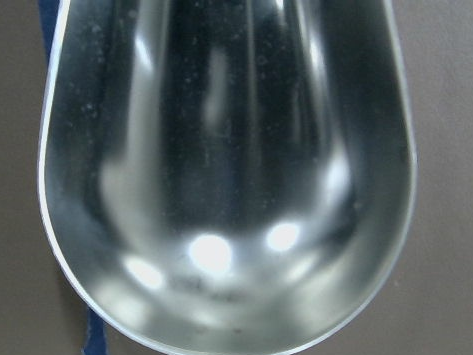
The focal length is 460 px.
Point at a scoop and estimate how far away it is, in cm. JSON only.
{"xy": [228, 165], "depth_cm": 14.5}
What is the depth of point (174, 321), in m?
0.13
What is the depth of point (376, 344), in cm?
19.2
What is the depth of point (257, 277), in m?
0.14
